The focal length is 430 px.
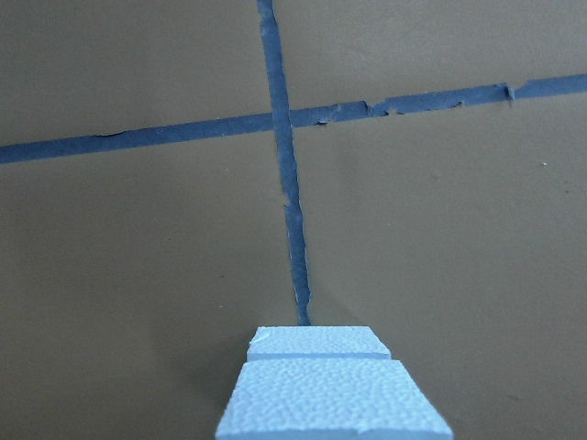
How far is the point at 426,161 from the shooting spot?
0.770ft

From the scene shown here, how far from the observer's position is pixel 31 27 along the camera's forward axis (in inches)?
9.45

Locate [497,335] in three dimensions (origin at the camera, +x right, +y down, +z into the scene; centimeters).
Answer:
(11.0, 6.1, 23.0)

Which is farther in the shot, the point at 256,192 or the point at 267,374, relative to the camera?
the point at 256,192

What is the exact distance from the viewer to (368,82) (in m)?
0.24

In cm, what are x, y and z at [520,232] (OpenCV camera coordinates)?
(12.3, 0.5, 23.2)

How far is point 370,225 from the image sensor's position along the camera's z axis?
0.765ft

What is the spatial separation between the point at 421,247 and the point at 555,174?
84mm

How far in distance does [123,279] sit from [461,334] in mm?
186

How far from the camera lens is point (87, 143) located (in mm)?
237

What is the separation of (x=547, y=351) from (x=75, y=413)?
25.7 cm

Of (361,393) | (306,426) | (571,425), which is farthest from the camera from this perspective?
(571,425)

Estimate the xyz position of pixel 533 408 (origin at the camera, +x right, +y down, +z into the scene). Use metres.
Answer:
(0.128, 0.100, 0.228)

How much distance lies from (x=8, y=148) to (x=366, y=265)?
0.21 meters

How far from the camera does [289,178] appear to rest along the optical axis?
235mm

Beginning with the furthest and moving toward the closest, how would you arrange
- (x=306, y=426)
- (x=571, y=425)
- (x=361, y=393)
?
(x=571, y=425) > (x=361, y=393) > (x=306, y=426)

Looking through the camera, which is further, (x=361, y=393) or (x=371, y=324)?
(x=371, y=324)

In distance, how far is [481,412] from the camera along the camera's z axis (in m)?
0.23

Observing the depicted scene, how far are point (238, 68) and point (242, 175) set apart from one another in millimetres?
60

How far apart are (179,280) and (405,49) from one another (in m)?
0.18

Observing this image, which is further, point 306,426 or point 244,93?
point 244,93

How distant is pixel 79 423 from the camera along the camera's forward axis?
0.755 ft

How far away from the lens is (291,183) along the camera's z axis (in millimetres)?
235
